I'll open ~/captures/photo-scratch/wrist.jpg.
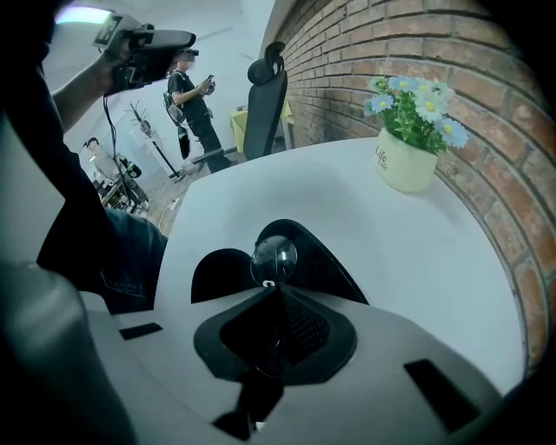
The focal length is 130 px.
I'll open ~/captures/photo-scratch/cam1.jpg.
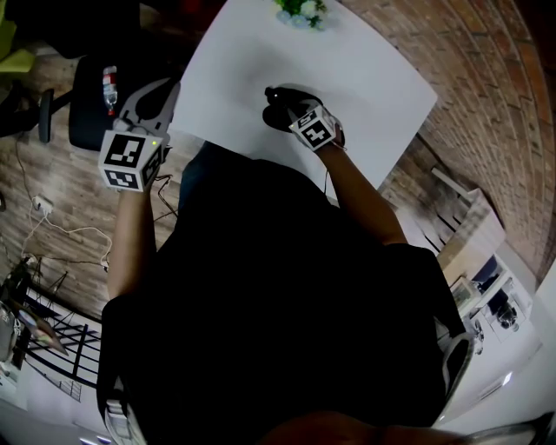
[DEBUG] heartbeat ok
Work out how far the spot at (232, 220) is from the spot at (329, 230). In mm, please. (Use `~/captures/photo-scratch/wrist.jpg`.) 150
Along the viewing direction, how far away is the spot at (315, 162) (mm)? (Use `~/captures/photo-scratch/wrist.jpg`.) 268
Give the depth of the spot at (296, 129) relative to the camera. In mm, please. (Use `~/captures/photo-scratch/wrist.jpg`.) 1219
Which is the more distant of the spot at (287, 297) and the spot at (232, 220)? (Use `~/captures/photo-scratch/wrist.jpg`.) spot at (232, 220)
